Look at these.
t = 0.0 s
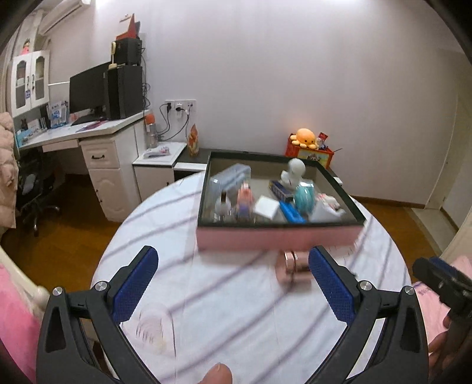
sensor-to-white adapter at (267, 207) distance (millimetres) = 315
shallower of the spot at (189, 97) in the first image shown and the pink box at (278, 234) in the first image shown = pink box at (278, 234) in the first image shown
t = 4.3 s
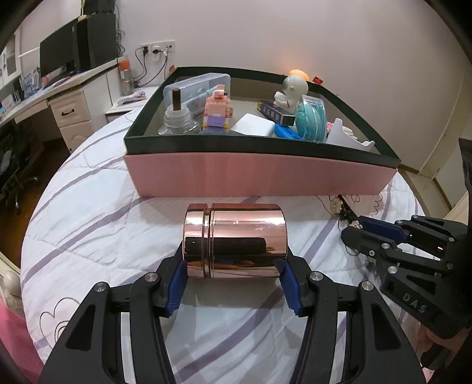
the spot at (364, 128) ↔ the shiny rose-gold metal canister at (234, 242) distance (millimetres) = 248
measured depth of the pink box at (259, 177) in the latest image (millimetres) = 141
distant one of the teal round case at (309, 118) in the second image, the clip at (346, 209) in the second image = teal round case
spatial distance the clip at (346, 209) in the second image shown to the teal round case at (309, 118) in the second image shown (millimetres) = 116
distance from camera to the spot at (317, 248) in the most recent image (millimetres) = 131
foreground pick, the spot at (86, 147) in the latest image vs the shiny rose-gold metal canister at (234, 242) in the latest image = shiny rose-gold metal canister at (234, 242) in the latest image
